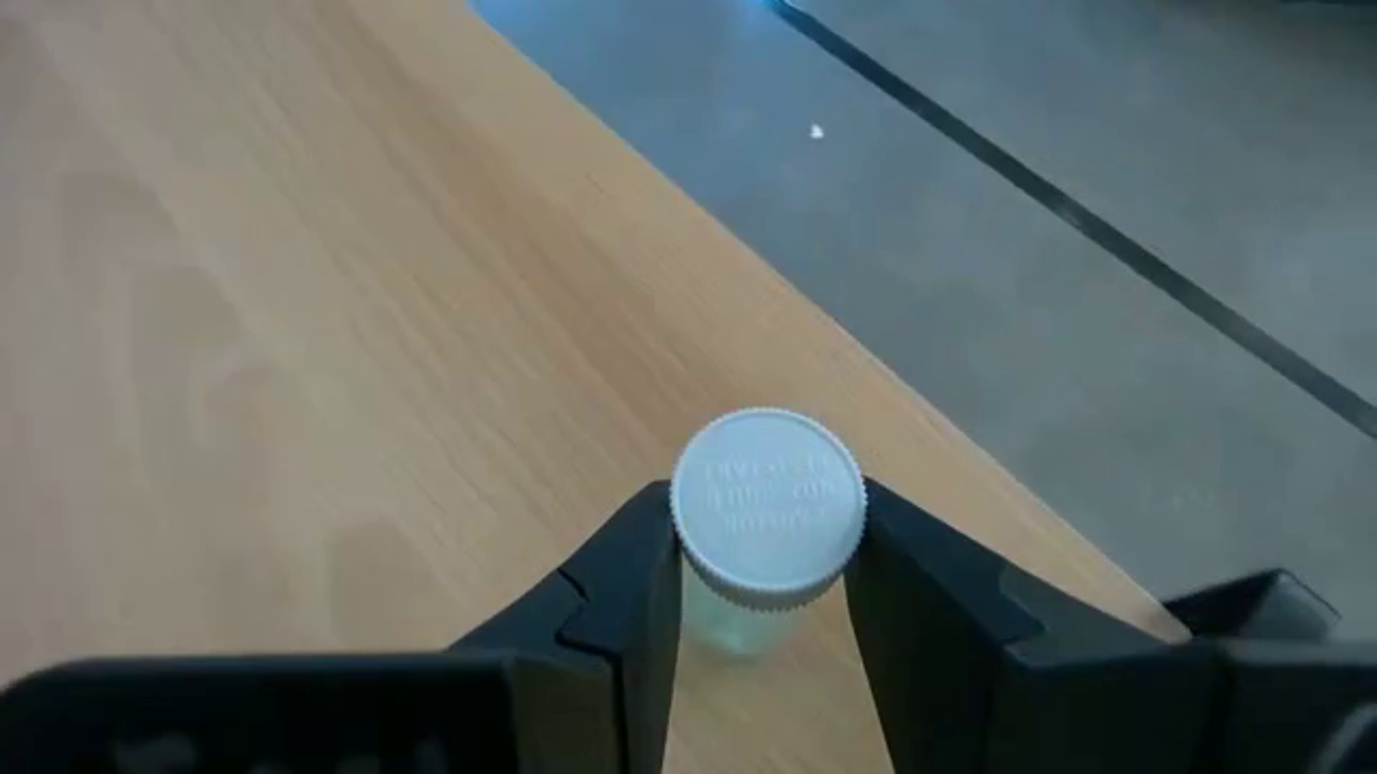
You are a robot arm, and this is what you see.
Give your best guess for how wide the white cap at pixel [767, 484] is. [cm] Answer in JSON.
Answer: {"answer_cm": 2.5}
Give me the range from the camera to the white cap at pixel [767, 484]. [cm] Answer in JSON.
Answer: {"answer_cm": 9.1}
